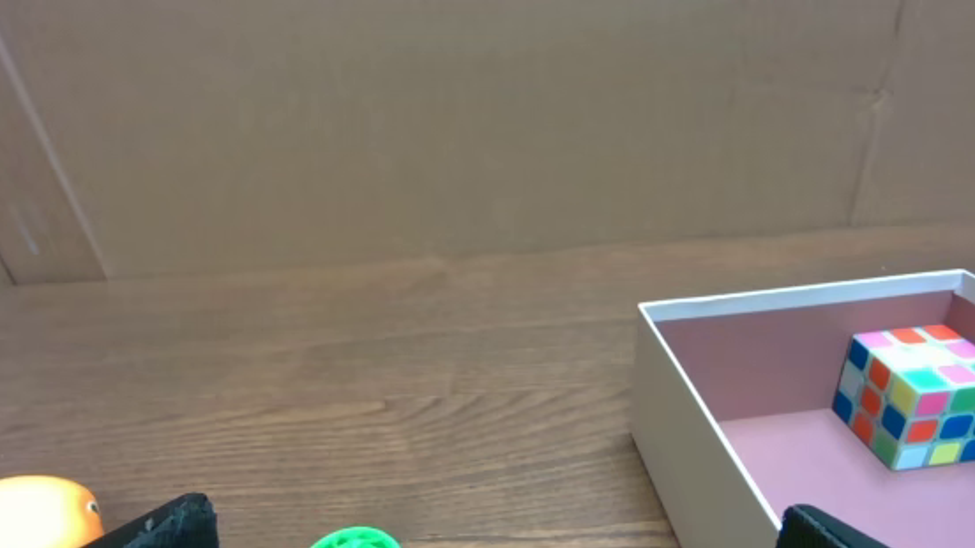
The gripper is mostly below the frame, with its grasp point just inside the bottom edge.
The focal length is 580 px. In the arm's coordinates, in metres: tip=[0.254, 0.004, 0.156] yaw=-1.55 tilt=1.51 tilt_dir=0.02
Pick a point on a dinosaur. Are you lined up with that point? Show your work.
Dinosaur: at (4, 531)
Spot straight below the gripper: below the image
Gap right in the image ≈ -0.231 m
Gap up in the image ≈ 0.110 m
Image right, in the arm's axes = (cos(yaw), sin(yaw)) = (cos(-1.55), sin(-1.55)) = (0.021, -1.000)
Image up, in the arm's axes = (-sin(yaw), cos(yaw)) = (1.000, 0.021)
Move = gap right × image right + gap up × image up = -0.231 × (0.021, -1.000) + 0.110 × (1.000, 0.021) = (0.105, 0.233) m
Target = tip + move = (0.254, 0.004) + (0.105, 0.233) = (0.359, 0.237) m
Length of the move = √(0.105² + 0.233²) = 0.256 m
Lined up (within 0.02 m)? 0.256 ≥ 0.02, so no
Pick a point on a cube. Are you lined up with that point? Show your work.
Cube: at (922, 393)
Spot straight below the gripper: below the image
Gap right in the image ≈ 0.206 m
Gap up in the image ≈ 0.164 m
Image right, in the arm's axes = (cos(yaw), sin(yaw)) = (cos(-1.55), sin(-1.55)) = (0.021, -1.000)
Image up, in the arm's axes = (-sin(yaw), cos(yaw)) = (1.000, 0.021)
Move = gap right × image right + gap up × image up = 0.206 × (0.021, -1.000) + 0.164 × (1.000, 0.021) = (0.168, -0.203) m
Target = tip + move = (0.254, 0.004) + (0.168, -0.203) = (0.422, -0.199) m
Length of the move = √(0.168² + (-0.203)²) = 0.264 m
Lined up (within 0.02 m)? 0.264 ≥ 0.02, so no
